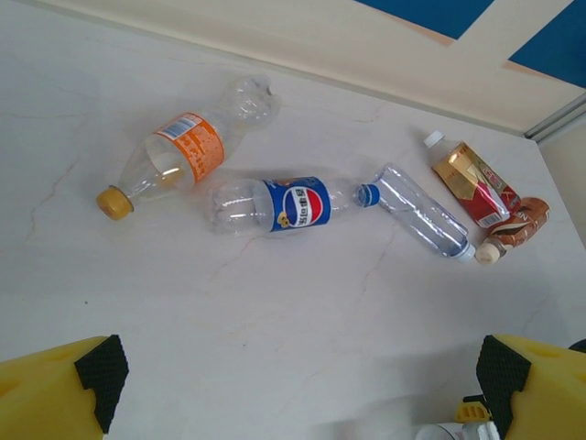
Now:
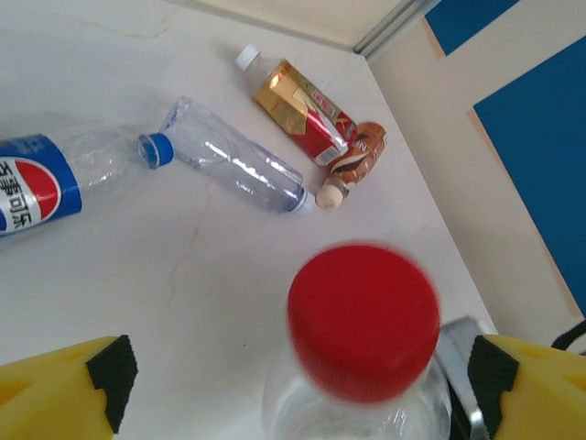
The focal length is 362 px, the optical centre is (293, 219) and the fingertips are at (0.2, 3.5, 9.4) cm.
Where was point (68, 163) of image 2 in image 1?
[328, 194]
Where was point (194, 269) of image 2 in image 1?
[378, 280]
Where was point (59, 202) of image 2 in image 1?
[320, 215]
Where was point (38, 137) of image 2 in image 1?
[313, 178]
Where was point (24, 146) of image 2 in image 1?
[308, 181]
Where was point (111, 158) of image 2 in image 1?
[345, 195]
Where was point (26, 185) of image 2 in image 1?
[309, 203]
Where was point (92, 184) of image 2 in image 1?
[335, 209]
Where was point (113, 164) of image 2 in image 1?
[345, 199]
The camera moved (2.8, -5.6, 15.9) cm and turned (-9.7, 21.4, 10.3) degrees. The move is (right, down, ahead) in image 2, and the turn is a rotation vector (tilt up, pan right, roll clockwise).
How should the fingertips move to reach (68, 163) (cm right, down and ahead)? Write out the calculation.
Match in image 1: (328, 194)
Lens distortion: small
With the camera's turn undone = (328, 194) rotated by (9.7, -21.4, -10.3) degrees = (178, 135)
Disparity in x = 178 - 68 = 110 px
Pixels from centre = 178 - 293 = -115 px
Depth = (focal length * move right - pixels from centre * move ahead) / disparity = (362 * 2.8 - (-115) * 15.9) / 110 = (1013.6 - (-1828.5)) / 110 = 2842.1 / 110 = 25.8 cm
Right of the camera ~ -16.3 cm
Down from the camera ~ -4.0 cm
Offset = (right, down, depth) - fingertips = (-16.3, -4.0, 25.8) - (0.2, 3.5, 9.4) = (-16.5, -7.5, 16.4) cm
Is that point where the fingertips would close? no
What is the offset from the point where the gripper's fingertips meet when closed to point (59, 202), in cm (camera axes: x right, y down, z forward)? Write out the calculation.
Match in image 1: (320, 215)
Lens distortion: small
With the camera's turn undone = (320, 215) rotated by (9.7, -21.4, -10.3) degrees = (174, 159)
Disparity in x = 174 - 59 = 115 px
Pixels from centre = 174 - 293 = -119 px
Depth = (focal length * move right - pixels from centre * move ahead) / disparity = (362 * 2.8 - (-119) * 15.9) / 115 = (1013.6 - (-1892.1)) / 115 = 2905.7 / 115 = 25.3 cm
Right of the camera ~ -16.7 cm
Down from the camera ~ -1.2 cm
Offset = (right, down, depth) - fingertips = (-16.7, -1.2, 25.3) - (0.2, 3.5, 9.4) = (-16.9, -4.7, 15.9) cm
Is that point where the fingertips would close? no
